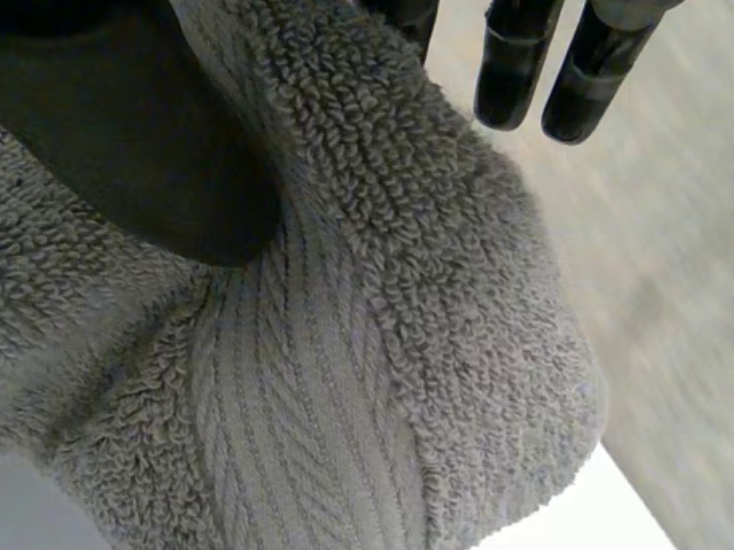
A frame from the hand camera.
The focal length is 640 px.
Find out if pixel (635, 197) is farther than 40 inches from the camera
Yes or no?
No.
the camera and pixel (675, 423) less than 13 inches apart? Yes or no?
No.
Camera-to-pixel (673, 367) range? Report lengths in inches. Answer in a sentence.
Looking through the camera, pixel (673, 367) is about 22.2 inches away.
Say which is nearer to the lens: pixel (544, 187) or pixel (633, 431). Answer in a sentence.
Of pixel (633, 431) and pixel (544, 187), the one nearer the lens is pixel (633, 431).
